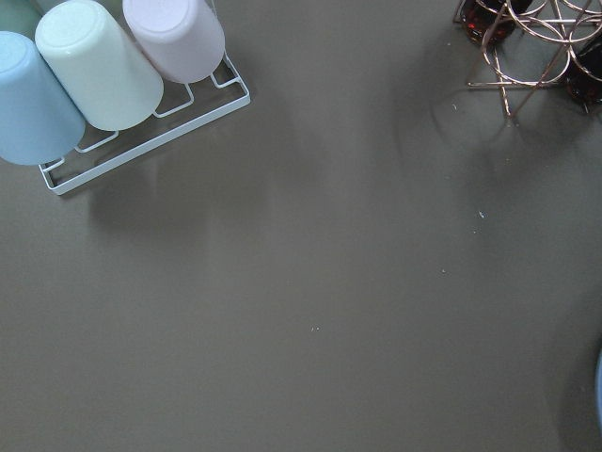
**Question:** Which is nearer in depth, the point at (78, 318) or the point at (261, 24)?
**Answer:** The point at (78, 318).

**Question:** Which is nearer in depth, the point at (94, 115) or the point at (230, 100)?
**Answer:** The point at (94, 115).

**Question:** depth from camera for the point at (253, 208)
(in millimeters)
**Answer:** 446 mm.

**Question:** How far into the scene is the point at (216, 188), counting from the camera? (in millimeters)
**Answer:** 454 mm.

